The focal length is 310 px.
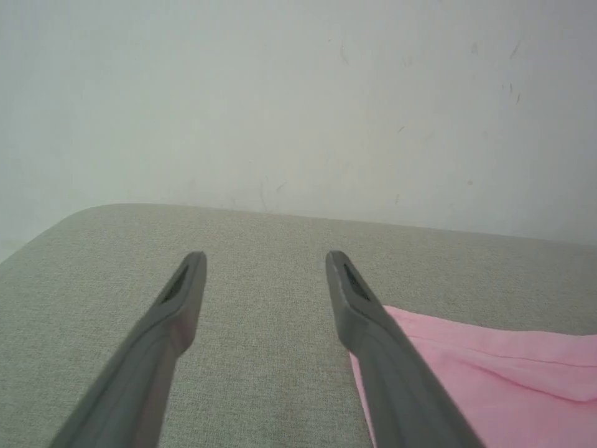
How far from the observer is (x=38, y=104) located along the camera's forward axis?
1.700 feet

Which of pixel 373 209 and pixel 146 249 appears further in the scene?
pixel 373 209

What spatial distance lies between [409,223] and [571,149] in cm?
30.6

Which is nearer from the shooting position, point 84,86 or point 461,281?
point 461,281

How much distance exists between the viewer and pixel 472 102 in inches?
20.40

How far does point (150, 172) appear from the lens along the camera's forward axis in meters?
0.588

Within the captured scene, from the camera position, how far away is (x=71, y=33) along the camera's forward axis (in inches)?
18.17

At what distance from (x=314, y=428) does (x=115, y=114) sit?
58.4cm

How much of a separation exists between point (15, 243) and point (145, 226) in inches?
22.18

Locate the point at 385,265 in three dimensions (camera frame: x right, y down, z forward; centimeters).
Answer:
(9.6, 4.6, 34.9)

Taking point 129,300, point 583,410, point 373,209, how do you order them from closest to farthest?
1. point 583,410
2. point 129,300
3. point 373,209

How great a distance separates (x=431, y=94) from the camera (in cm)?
51.3

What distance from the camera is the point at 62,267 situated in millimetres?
310

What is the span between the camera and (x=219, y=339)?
24.0 centimetres

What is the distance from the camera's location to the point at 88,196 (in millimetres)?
618

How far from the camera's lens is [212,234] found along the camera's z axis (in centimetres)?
38.6

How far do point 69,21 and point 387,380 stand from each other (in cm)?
66.1

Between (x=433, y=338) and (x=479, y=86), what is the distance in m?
0.443

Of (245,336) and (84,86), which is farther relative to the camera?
(84,86)

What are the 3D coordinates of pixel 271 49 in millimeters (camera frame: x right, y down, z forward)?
(-43, -278, 477)

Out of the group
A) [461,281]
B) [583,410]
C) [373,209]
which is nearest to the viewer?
[583,410]

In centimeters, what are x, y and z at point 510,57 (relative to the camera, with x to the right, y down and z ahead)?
(33.2, -26.1, 48.2)

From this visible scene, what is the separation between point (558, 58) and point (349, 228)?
43.6cm
